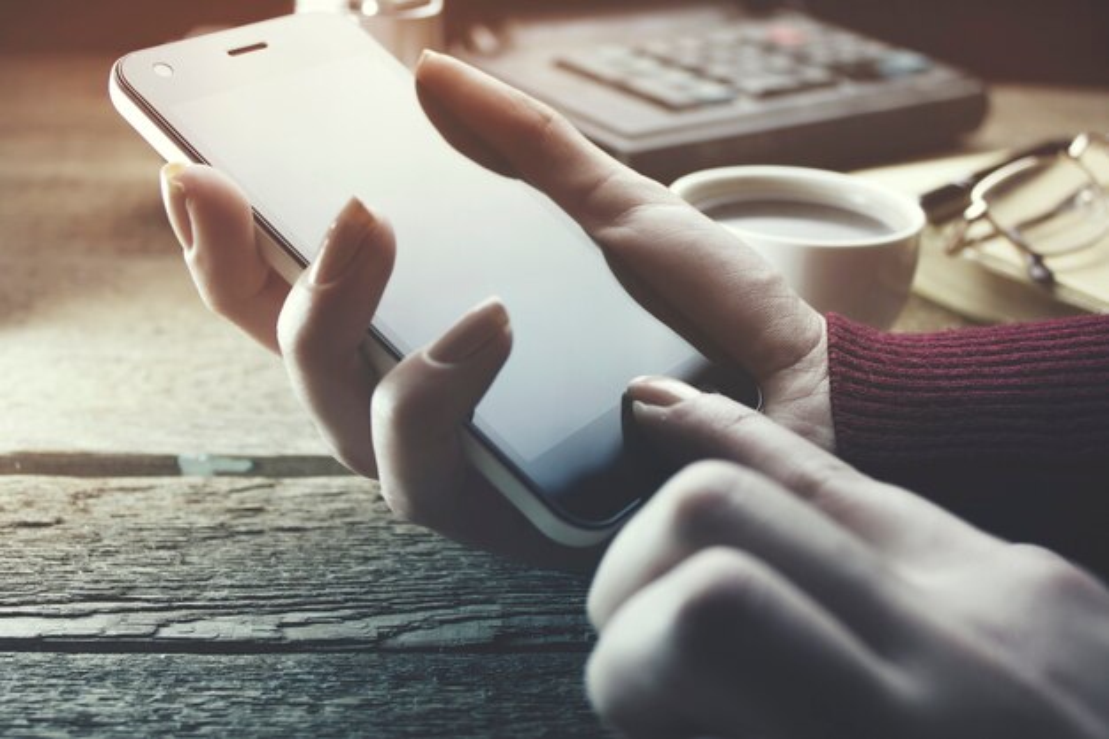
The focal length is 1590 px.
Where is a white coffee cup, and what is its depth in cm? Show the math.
Location: (819, 233)
Opposite edges: (690, 174), (911, 277)
Size in the image = √((911 − 690)² + (277 − 174)²) = 244 px
Physical size ≈ 8.0 cm
Depth = focal length × physical size / size in the image = 1590 × 8.0 / 244 = 52.1 cm
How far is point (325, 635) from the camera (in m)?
0.40
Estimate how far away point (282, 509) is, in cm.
44.6
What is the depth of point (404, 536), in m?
0.44
